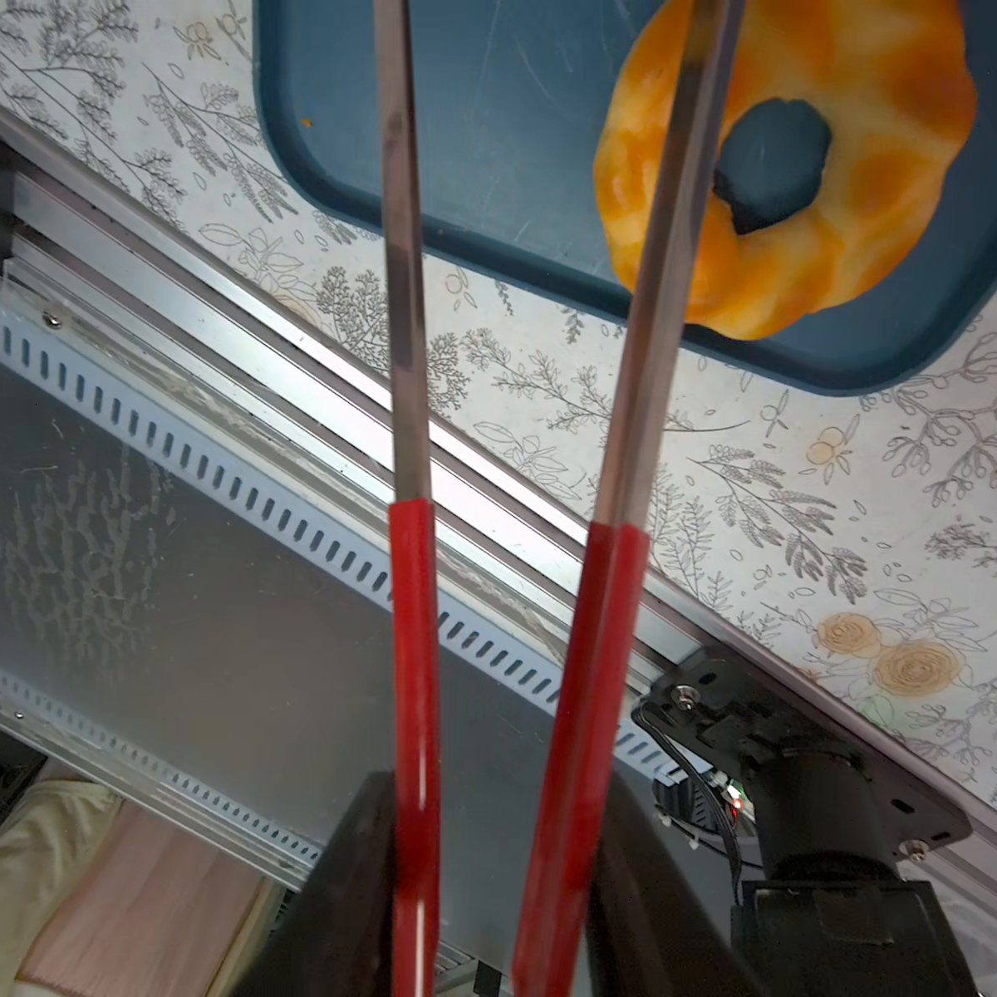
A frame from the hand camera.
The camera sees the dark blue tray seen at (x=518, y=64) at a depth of 19.5 centimetres.
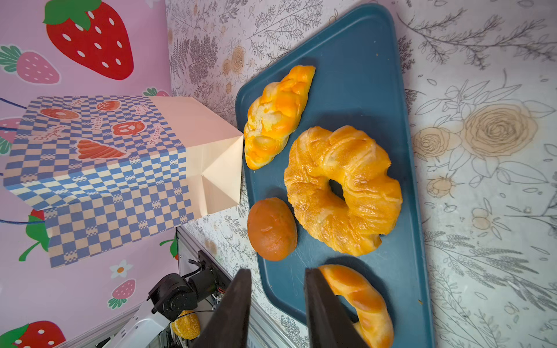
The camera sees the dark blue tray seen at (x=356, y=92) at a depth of 22.4 centimetres.
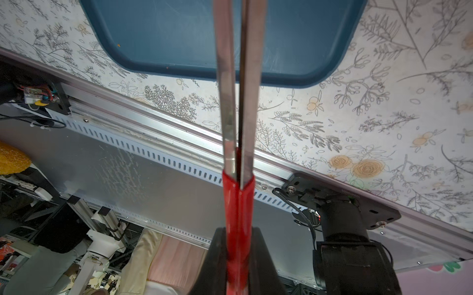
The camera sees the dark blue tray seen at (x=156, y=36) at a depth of 18.8 centimetres.
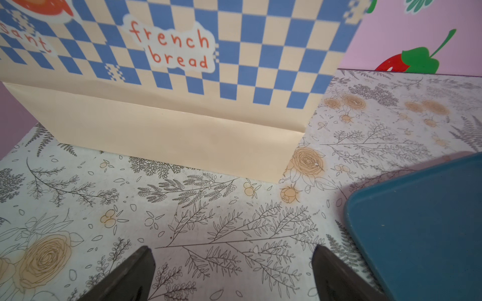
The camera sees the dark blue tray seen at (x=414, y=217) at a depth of 16.5 centimetres.
